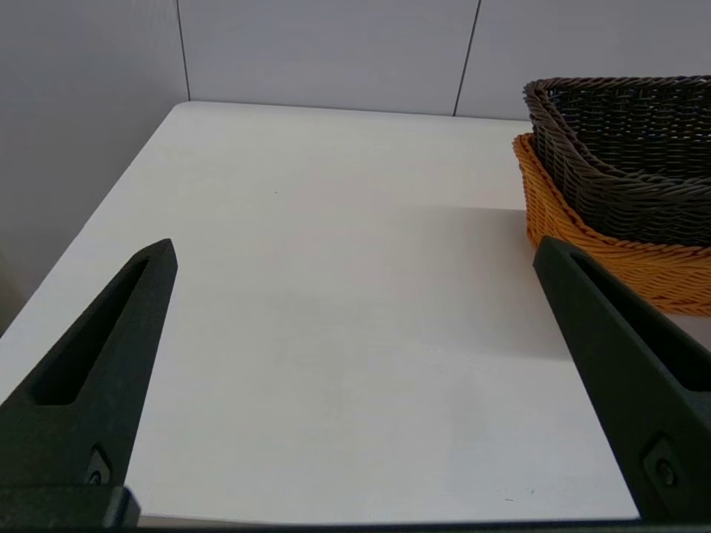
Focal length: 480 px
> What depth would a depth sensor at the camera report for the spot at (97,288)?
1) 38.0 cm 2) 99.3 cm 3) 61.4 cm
1)
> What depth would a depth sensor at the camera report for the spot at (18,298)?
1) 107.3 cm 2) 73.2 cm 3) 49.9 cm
1)
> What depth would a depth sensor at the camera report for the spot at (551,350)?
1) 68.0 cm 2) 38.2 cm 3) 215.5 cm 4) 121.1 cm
2)
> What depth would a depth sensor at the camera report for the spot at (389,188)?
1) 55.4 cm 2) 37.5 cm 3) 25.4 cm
1)
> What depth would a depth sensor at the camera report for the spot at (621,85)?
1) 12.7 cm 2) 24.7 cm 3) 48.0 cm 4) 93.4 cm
3)
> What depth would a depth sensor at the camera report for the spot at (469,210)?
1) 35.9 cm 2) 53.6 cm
2)
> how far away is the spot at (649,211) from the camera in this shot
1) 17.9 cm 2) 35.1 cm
2)
